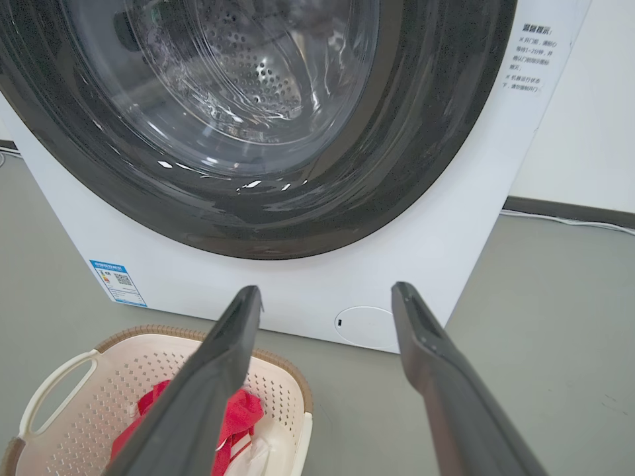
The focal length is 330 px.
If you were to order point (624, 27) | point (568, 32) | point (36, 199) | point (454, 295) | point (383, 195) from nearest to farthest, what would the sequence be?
point (568, 32)
point (383, 195)
point (454, 295)
point (624, 27)
point (36, 199)

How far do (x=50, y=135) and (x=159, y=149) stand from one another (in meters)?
0.13

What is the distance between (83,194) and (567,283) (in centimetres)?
97.9

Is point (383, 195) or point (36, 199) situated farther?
point (36, 199)

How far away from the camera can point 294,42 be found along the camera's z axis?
13.43 inches

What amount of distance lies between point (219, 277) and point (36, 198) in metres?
0.88

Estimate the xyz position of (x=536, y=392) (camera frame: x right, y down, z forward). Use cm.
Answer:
(37.4, 26.3, 52.3)

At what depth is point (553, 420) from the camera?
484 mm

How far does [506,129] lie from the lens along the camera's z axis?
32.0 centimetres

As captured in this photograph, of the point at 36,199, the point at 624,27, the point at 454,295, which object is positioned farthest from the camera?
the point at 36,199

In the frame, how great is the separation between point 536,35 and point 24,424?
2.057 feet

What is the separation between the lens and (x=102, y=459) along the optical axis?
0.40 metres

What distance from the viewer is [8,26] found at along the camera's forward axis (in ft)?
1.06

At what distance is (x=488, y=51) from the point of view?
0.27 m

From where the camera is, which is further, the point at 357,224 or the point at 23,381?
the point at 23,381

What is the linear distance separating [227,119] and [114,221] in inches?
10.13

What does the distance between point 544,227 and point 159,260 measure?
0.99m

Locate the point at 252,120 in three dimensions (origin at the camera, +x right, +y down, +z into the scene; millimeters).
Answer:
(-76, -136, 389)

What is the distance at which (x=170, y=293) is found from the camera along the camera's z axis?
0.59 meters

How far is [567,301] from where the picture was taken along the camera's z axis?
69.0 cm

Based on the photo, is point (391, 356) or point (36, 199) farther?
point (36, 199)

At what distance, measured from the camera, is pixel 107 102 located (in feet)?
1.25

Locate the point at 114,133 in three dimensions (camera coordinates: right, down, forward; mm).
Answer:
(-239, -123, 390)
